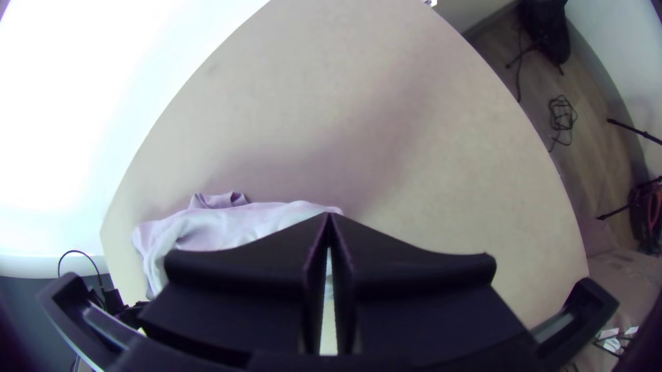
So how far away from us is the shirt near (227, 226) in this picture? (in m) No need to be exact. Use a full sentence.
From the viewpoint of this photo, the shirt near (227, 226) is 0.24 m away.
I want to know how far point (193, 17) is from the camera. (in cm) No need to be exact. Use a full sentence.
Point (193, 17) is at a depth of 30 cm.
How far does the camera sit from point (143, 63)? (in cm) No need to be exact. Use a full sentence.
Along the camera's viewing axis, point (143, 63) is 31 cm out.
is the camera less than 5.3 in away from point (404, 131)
no
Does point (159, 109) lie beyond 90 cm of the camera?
no
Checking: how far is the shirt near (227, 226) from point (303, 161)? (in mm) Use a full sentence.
A straight line from the shirt near (227, 226) to point (303, 161) would be 115 mm long.
